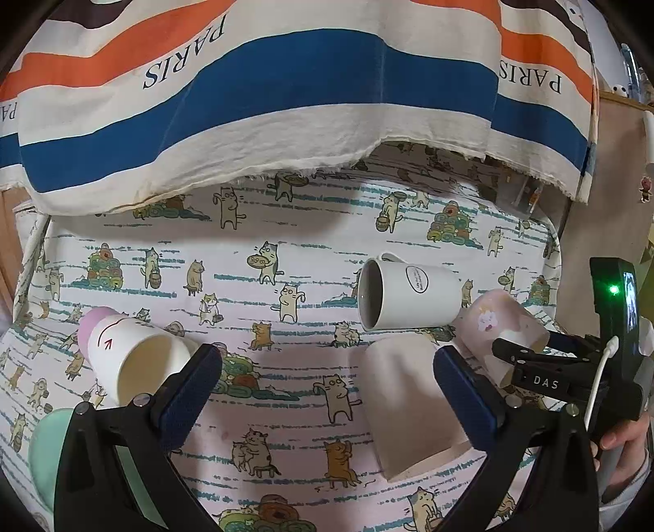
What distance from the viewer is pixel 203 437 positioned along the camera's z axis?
0.149 metres

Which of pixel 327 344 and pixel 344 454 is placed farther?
pixel 327 344

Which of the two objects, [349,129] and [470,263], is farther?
[470,263]

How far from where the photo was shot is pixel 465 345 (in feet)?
0.905

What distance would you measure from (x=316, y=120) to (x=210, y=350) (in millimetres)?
158

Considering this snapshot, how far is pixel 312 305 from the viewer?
1.012ft

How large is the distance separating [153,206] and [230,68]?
200 millimetres

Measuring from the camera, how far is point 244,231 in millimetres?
286

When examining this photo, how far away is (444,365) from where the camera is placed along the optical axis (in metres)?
0.096

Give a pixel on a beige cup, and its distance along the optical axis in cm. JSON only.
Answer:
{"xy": [409, 405], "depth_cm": 13.7}

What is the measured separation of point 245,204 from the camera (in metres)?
0.272

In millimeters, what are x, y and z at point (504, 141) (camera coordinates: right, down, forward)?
(278, -205, 277)

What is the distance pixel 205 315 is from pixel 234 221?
117 millimetres

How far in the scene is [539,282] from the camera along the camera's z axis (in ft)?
1.282

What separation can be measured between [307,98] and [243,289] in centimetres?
22.6

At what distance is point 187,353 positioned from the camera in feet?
0.585

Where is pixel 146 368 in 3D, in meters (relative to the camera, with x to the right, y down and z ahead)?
(-0.152, 0.080, 0.162)

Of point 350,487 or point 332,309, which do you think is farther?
point 332,309
